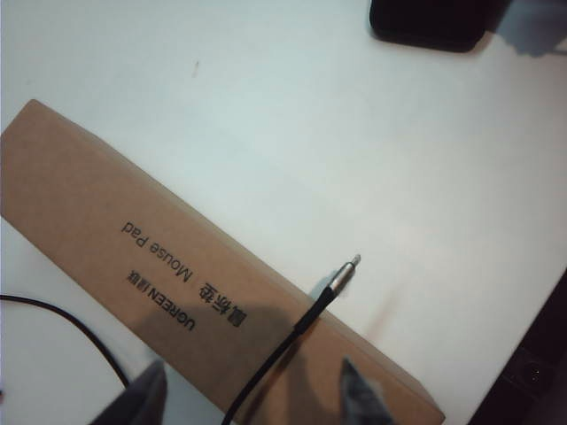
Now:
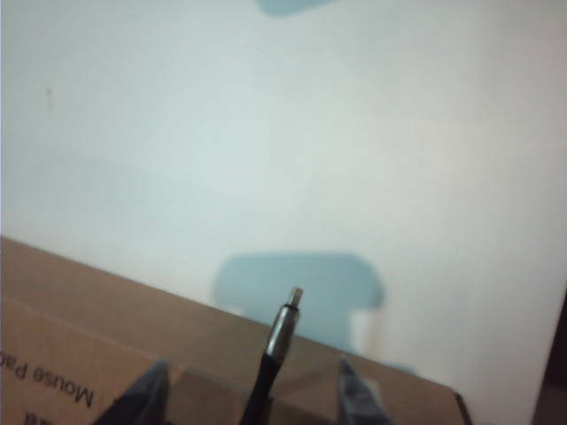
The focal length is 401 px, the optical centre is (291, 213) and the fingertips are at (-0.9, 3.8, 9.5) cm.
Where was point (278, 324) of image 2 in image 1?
[342, 271]
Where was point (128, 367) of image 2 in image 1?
[226, 265]
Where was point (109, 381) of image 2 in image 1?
[208, 268]
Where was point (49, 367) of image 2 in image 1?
[165, 245]
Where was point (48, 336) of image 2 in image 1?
[174, 223]
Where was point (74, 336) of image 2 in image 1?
[193, 231]
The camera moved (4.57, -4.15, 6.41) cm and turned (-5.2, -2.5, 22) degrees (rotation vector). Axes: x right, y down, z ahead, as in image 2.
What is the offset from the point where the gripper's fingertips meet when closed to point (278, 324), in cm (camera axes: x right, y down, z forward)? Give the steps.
In image 1: (342, 271)
Lens distortion: small
Corrected for the turn = (342, 271) rotated by (5.2, 2.5, -22) degrees = (370, 209)
Shift in y = 209 - 324 = -115 px
Pixels from centre = 209 - 213 = -4 px
Depth = (focal length * move down - pixels from centre * move ahead) / shift = (401 * (-4.15) - (-4) * 6.41) / (-115) = (-1664.15 - (-25.64)) / (-115) = -1638.51 / (-115) = 14.2 cm
Right of the camera = (x - centre x) * depth / focal length = (278 - 291) * 14.2 / 401 = -0.5 cm
Down from the camera = (y - centre y) * depth / focal length = (324 - 213) * 14.2 / 401 = 3.9 cm
From the fingertips = (right, down, depth) - fingertips = (-0.5, 3.9, 14.2) - (-0.9, 3.8, 9.5) = (0.4, 0.1, 4.7) cm
Between the fingers? no
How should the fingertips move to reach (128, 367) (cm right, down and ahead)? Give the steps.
In image 1: (226, 265)
Lens distortion: small
Corrected for the turn = (226, 265) rotated by (5.2, 2.5, -22) degrees = (261, 246)
Shift in x = 261 - 128 = 133 px
Pixels from centre = 261 - 291 = -30 px
Depth = (focal length * move right - pixels from centre * move ahead) / shift = (401 * 4.57 - (-30) * 6.41) / 133 = (1832.57 - (-192.3)) / 133 = 2024.87 / 133 = 15.2 cm
Right of the camera = (x - centre x) * depth / focal length = (128 - 291) * 15.2 / 401 = -6.2 cm
Down from the camera = (y - centre y) * depth / focal length = (367 - 213) * 15.2 / 401 = 5.8 cm
From the fingertips = (right, down, depth) - fingertips = (-6.2, 5.8, 15.2) - (-0.9, 3.8, 9.5) = (-5.3, 2.0, 5.7) cm
Between the fingers? no
